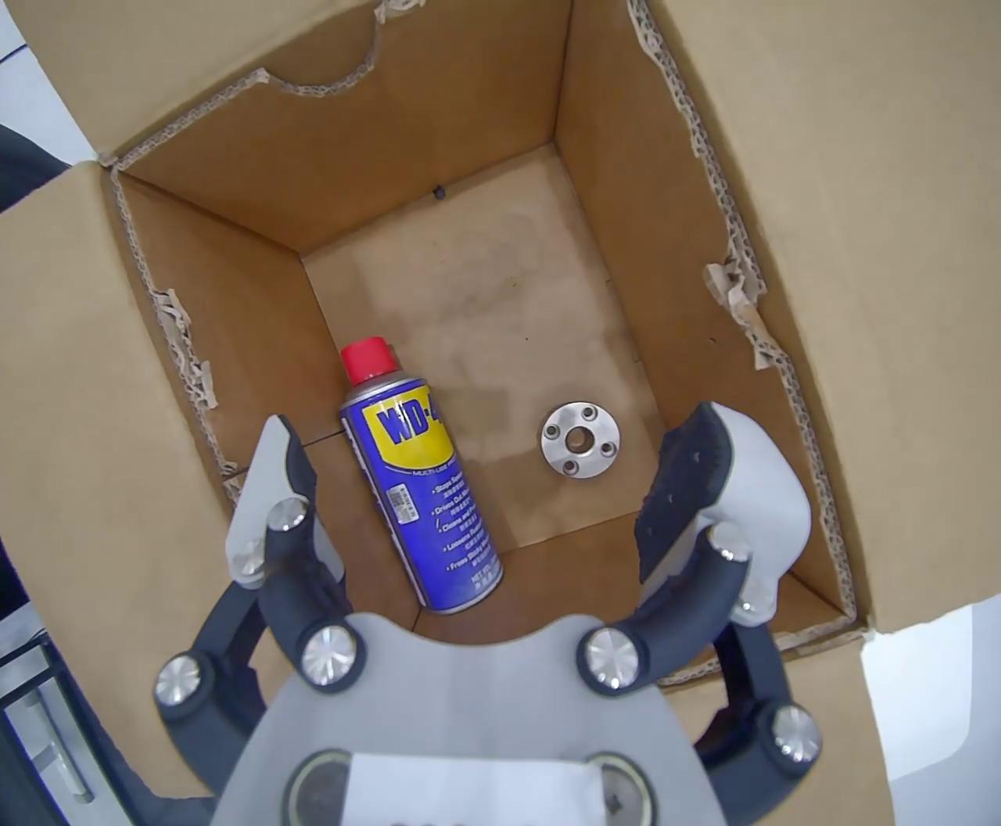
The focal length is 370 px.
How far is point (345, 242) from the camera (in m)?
0.293
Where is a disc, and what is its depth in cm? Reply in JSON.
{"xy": [581, 439], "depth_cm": 28.2}
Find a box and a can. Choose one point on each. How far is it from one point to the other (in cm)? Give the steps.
Box: at (436, 155), depth ≈ 23.8 cm
Can: at (424, 485), depth ≈ 24.4 cm
Difference across the image ≈ 21.6 cm
Depth difference = 24.4 - 23.8 = 0.6 cm
Total distance = √(difference across the image² + depth difference²) = √(21.6² + 0.6²) = 21.6 cm
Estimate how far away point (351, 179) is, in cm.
23.0
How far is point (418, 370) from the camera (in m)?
0.300
